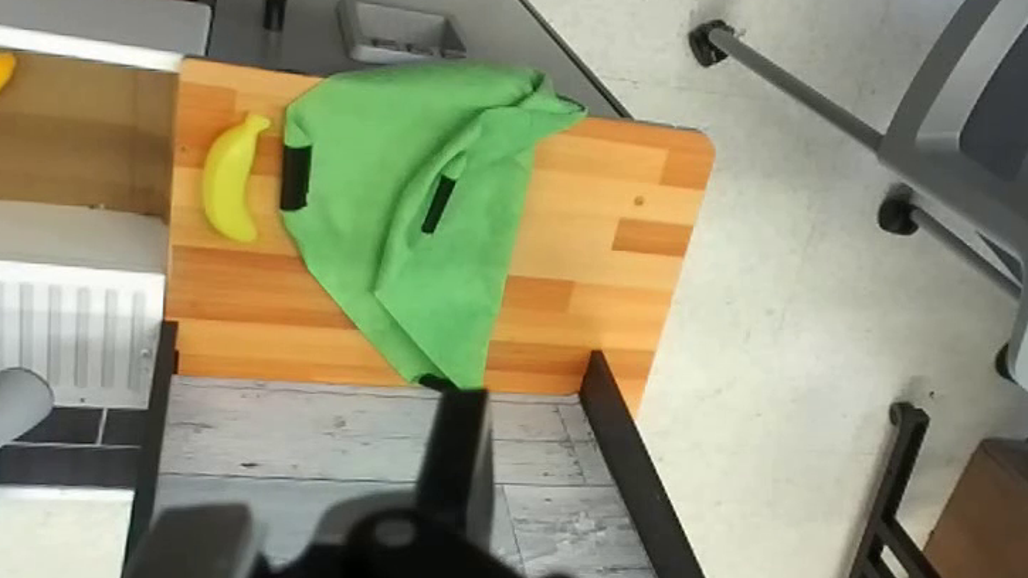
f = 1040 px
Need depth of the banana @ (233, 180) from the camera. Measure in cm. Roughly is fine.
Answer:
Roughly 71 centimeters.
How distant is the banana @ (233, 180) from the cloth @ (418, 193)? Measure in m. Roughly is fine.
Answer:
The distance is about 0.13 meters.
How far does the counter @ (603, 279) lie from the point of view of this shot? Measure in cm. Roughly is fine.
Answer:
About 80 centimeters.
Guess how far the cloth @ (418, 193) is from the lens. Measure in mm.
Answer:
Approximately 705 millimeters.
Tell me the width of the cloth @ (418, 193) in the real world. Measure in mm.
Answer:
Best guess: 169 millimeters.
